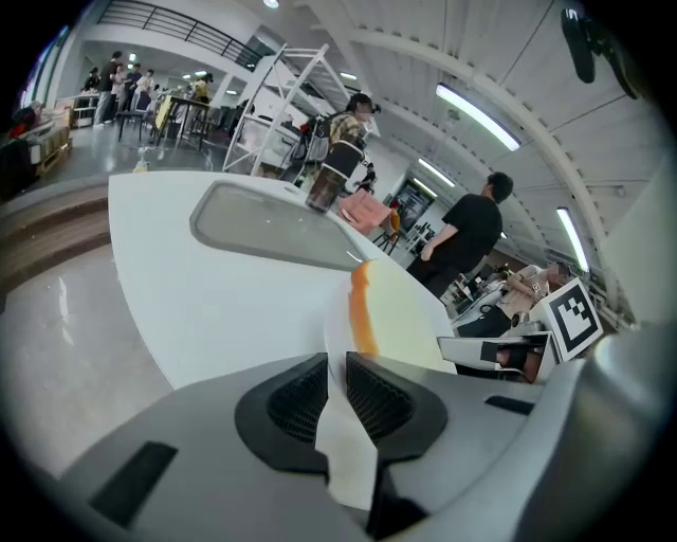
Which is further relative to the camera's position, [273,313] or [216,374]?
[273,313]

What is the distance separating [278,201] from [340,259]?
233 mm

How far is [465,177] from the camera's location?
3067mm

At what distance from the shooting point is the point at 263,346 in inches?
5.22

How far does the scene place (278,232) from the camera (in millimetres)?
275

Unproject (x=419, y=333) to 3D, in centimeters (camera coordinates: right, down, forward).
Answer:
(8.0, 6.0, 14.0)

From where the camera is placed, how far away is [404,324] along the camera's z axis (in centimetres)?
13.6

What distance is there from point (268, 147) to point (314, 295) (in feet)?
6.32

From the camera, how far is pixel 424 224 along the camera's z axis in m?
4.56

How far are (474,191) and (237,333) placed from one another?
5.45 meters

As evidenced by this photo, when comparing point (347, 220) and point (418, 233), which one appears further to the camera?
point (418, 233)

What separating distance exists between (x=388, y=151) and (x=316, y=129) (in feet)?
15.03

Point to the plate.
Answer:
(335, 328)

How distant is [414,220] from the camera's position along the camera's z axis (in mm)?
4650

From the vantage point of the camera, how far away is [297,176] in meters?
1.06

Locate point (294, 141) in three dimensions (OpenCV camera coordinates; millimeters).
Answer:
(-479, -1473, 1461)

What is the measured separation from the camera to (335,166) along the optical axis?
407mm

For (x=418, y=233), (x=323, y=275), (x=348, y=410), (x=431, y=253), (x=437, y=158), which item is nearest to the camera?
(x=348, y=410)
